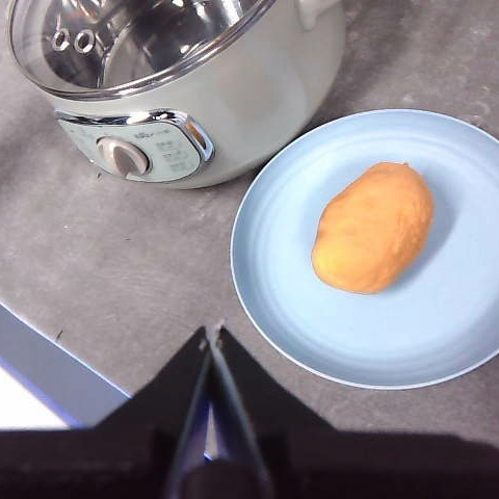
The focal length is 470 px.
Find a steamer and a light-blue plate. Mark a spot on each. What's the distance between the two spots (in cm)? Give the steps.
Steamer: pixel (278, 94), depth ≈ 32.6 cm
Light-blue plate: pixel (453, 333), depth ≈ 29.1 cm
Offset in the image plane ≈ 19.0 cm
Depth offset = 32.6 - 29.1 = 3.5 cm
Total distance = √(offset in the image plane² + depth offset²) = √(19.0² + 3.5²) = 19.3 cm
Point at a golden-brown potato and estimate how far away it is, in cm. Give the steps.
Position in the image: (372, 227)
Opposite edges: (324, 282), (422, 177)
Apparent size = √((422 - 324)² + (282 - 177)²) = 144 px
Actual size ≈ 8.9 cm
Depth = focal length · actual size / apparent size = 470 · 8.9 / 144 = 29.0 cm
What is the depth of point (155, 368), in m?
0.360
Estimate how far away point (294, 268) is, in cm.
34.5
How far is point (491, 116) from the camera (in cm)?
34.2
